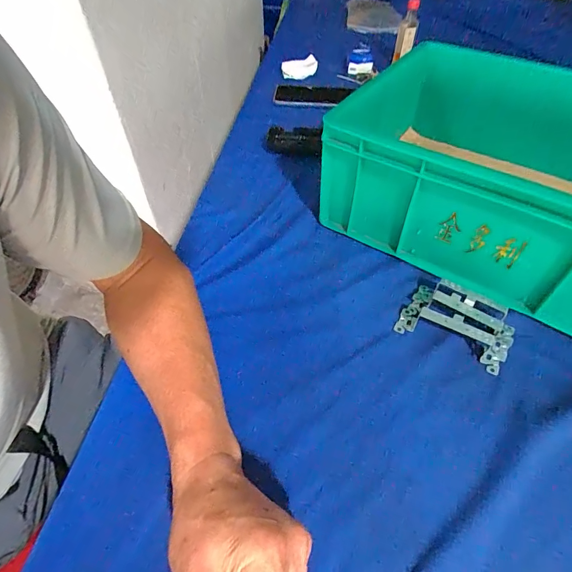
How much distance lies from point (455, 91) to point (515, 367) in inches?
16.41

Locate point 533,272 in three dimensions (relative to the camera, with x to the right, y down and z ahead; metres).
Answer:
(0.251, -0.014, 0.383)

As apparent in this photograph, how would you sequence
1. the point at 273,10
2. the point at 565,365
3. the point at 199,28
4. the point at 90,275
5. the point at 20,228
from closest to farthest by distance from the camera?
the point at 20,228
the point at 90,275
the point at 565,365
the point at 199,28
the point at 273,10

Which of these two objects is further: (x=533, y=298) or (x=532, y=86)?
(x=532, y=86)

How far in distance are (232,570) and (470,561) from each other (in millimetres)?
179

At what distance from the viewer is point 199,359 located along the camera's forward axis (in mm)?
327

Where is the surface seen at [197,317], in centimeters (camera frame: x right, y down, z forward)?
(-8.2, 2.9, 35.3)

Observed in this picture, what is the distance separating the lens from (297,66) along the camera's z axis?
777 mm

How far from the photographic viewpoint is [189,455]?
0.270m

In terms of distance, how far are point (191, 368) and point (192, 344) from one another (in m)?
0.025

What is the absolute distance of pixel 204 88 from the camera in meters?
1.016

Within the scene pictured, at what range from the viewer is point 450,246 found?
41.8 cm

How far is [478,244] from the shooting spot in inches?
15.54

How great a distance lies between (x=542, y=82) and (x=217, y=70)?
77.6 cm

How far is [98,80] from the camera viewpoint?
2.364 feet

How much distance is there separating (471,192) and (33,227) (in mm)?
360

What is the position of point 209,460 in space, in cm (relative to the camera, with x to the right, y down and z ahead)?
(-5.4, 12.2, 26.7)

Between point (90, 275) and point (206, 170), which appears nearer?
point (90, 275)

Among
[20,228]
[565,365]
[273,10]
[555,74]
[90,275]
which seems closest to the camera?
[20,228]

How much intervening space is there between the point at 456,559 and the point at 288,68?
83.5 centimetres

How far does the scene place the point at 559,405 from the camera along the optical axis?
346mm

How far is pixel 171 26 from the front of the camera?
2.971 ft
